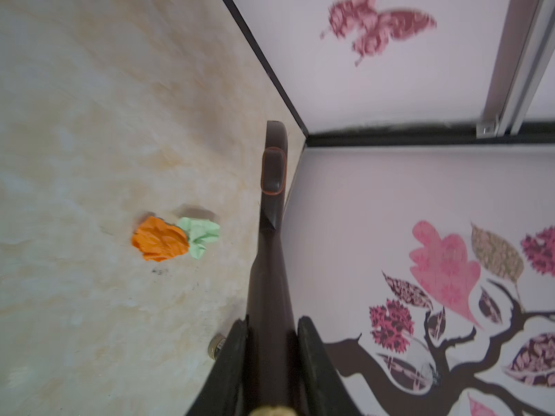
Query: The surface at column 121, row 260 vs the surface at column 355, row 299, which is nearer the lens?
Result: The surface at column 121, row 260.
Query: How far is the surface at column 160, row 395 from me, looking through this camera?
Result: Around 37.2 cm.
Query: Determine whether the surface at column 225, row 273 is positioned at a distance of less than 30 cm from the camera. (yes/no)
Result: No.
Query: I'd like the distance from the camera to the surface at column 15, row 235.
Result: Around 21.8 cm.
